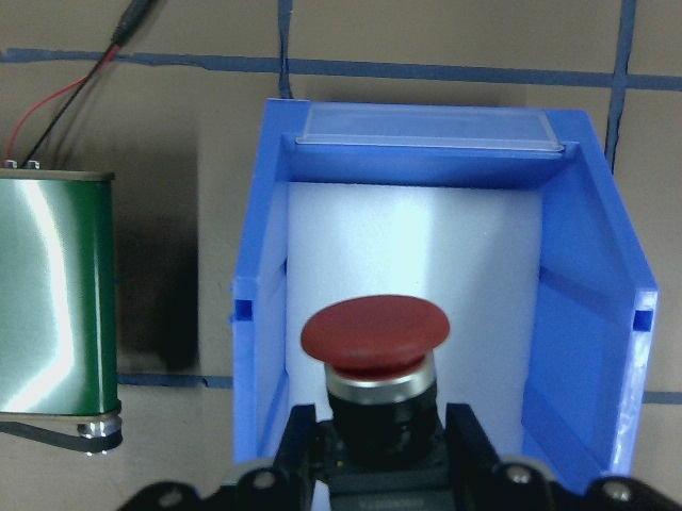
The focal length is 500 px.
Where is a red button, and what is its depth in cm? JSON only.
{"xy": [377, 335], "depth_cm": 13.5}
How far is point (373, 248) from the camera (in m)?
0.34
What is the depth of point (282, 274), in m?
0.32
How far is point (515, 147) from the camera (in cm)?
29.7
